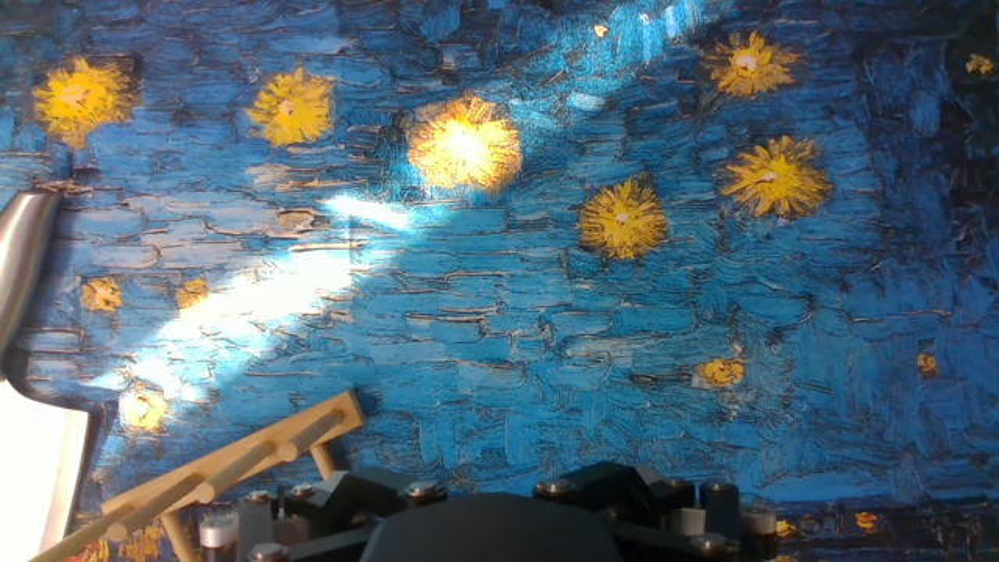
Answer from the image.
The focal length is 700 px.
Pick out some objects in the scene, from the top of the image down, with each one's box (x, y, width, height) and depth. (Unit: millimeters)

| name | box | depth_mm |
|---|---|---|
| metal cleaver | [0, 190, 89, 372] | 413 |
| wooden dish rack | [31, 392, 333, 170] | 400 |

